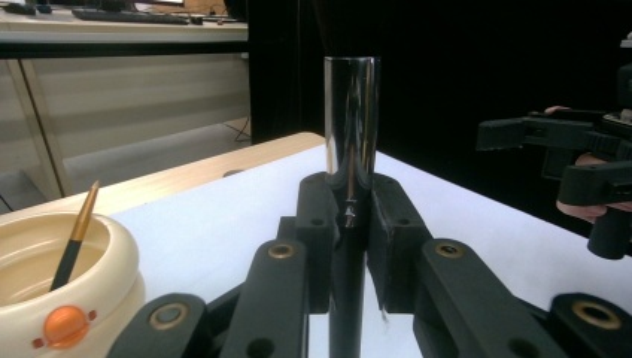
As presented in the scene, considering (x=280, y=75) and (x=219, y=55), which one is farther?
(x=219, y=55)

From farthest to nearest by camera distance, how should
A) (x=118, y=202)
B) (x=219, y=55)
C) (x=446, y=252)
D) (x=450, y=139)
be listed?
(x=219, y=55)
(x=450, y=139)
(x=118, y=202)
(x=446, y=252)

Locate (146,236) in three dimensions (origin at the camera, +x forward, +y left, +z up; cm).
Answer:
(34.8, 18.3, -6.2)

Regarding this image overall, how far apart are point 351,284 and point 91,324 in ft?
0.515

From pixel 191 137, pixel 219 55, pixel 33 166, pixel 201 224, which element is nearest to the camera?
pixel 201 224

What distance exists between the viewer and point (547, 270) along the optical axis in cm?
37.0

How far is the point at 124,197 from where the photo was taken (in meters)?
0.435

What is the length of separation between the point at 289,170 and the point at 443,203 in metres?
0.238

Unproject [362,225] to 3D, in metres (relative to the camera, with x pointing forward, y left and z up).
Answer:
(0.084, -0.012, -0.012)

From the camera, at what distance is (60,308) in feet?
0.527

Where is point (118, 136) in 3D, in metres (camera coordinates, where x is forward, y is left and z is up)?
(1.413, 0.869, 0.188)

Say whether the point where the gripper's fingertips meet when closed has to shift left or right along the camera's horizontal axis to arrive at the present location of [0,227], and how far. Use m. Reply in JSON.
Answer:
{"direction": "left", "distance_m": 0.204}

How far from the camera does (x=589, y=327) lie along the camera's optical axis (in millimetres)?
47

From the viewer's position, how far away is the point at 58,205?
0.406m

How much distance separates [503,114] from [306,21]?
2.892 feet

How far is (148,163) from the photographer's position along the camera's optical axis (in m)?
1.693

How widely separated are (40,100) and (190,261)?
1252 millimetres

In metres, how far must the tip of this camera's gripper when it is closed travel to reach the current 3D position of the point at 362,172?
0.037

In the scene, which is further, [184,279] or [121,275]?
[184,279]

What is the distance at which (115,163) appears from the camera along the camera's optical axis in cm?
154.6

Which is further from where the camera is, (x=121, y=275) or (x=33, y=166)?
(x=33, y=166)

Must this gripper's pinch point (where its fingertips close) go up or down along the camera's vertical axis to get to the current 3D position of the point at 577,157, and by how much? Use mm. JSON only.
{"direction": "up", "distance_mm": 25}

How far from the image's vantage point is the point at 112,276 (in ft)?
0.603

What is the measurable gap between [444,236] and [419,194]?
92mm

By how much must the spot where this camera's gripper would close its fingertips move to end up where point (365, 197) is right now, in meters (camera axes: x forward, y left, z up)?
(-0.033, -0.003, 0.003)

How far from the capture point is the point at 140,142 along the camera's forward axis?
1.621 m

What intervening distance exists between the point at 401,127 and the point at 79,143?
1268 millimetres
